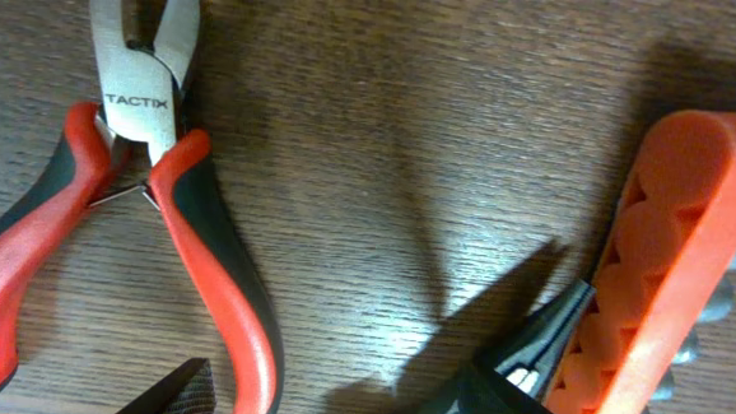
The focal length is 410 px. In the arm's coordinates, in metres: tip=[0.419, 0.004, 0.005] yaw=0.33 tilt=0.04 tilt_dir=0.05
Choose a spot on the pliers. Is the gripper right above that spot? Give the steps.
Pliers: pixel (144, 71)
Going straight down, the gripper lands at: (329, 340)
Error right in the image ≈ -0.032 m
Error up in the image ≈ 0.066 m
Image right, in the arm's axes = (cos(yaw), sin(yaw)) = (cos(0.33), sin(0.33)) = (0.946, 0.324)
Image up, in the arm's axes = (-sin(yaw), cos(yaw)) = (-0.324, 0.946)
Move = error right * image right + error up * image up = -0.032 * (0.946, 0.324) + 0.066 * (-0.324, 0.946) = (-0.052, 0.052) m
Target = tip + move = (0.419, 0.004) + (-0.052, 0.052) = (0.367, 0.056) m
Distance to move = sqrt((-0.052)^2 + 0.052^2) = 0.074 m
Lined up (within 0.02 m)? 0.074 >= 0.02, so no
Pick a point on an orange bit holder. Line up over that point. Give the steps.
Orange bit holder: pixel (675, 236)
Going straight down, the gripper lands at: (329, 340)
Error right in the image ≈ 0.065 m
Error up in the image ≈ 0.038 m
Image right, in the arm's axes = (cos(yaw), sin(yaw)) = (cos(0.33), sin(0.33)) = (0.946, 0.324)
Image up, in the arm's axes = (-sin(yaw), cos(yaw)) = (-0.324, 0.946)
Move = error right * image right + error up * image up = 0.065 * (0.946, 0.324) + 0.038 * (-0.324, 0.946) = (0.049, 0.057) m
Target = tip + move = (0.419, 0.004) + (0.049, 0.057) = (0.468, 0.061) m
Distance to move = sqrt(0.049^2 + 0.057^2) = 0.075 m
Lined up before the move (within 0.02 m)? 0.075 >= 0.02, so no
